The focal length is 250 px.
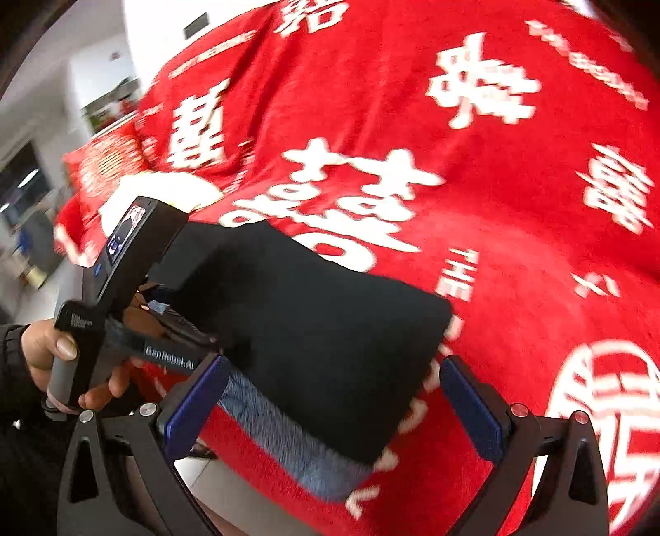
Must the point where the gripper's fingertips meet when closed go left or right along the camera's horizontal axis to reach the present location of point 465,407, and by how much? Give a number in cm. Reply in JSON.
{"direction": "right", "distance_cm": 5.3}

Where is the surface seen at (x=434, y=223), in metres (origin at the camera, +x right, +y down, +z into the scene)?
(0.162, -0.091, 0.374)

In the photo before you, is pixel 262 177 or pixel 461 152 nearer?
pixel 461 152

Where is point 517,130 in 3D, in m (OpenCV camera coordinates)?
(0.312, -0.252, 0.286)

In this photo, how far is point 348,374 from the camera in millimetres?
208

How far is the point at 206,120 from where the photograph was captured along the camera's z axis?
0.629m

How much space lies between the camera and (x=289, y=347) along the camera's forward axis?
230mm

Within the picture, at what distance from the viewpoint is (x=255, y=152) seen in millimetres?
604

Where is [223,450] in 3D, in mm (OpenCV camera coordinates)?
(-107, 167, 196)

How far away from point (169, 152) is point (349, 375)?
41.47 inches

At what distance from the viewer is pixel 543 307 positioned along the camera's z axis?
240 millimetres

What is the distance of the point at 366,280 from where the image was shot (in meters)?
0.268

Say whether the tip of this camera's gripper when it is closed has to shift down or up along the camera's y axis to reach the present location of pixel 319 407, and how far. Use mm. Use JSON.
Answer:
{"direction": "down", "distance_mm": 68}

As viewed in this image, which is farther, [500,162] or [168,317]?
[500,162]

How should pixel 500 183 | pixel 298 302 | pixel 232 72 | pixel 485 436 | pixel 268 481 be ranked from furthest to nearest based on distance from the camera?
pixel 232 72 > pixel 500 183 > pixel 298 302 > pixel 268 481 > pixel 485 436

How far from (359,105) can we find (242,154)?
1.220ft

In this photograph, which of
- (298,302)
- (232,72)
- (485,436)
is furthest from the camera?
(232,72)

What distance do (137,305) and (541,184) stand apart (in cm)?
56.3

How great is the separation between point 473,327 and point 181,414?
0.261 meters

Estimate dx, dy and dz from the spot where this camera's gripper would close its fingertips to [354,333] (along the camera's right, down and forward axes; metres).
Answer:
(0.020, 0.011, 0.101)

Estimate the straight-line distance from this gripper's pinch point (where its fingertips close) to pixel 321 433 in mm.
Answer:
101

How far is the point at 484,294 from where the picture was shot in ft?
0.863

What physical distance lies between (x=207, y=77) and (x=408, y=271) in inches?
33.29

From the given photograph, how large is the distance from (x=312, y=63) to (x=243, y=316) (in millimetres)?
540

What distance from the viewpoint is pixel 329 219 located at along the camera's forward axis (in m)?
0.402

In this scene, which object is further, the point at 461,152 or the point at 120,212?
the point at 120,212

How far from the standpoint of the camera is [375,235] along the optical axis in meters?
0.358
